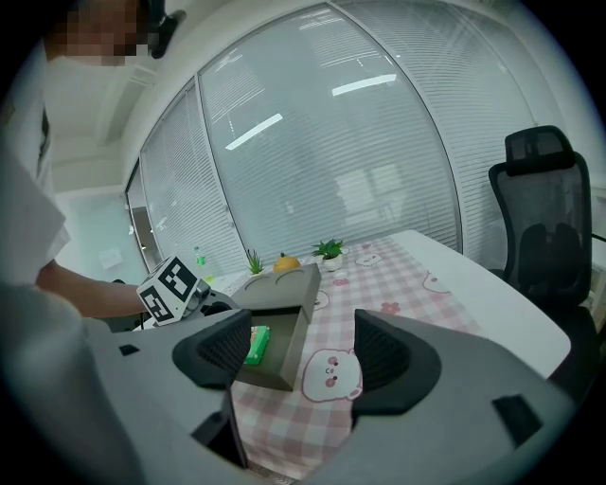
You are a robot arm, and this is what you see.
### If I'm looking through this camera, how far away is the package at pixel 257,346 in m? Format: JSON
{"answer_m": 0.197}

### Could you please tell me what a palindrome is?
A palindrome is a word or phrase that reads the same forwards and backwards, such as "level".

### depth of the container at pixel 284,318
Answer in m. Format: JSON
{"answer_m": 0.278}

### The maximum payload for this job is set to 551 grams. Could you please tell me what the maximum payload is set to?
551 grams

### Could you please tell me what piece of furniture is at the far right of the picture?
A black office chair

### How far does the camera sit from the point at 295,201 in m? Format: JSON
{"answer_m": 0.634}

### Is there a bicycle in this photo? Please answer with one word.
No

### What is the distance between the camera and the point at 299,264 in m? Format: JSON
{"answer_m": 0.503}

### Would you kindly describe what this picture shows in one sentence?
A gripper's two dark jaws face an open box holding a green item on a table with a pink and white checked cloth, with small plants, a black office chair and glass panels with blinds behind, and a person standing at the left.

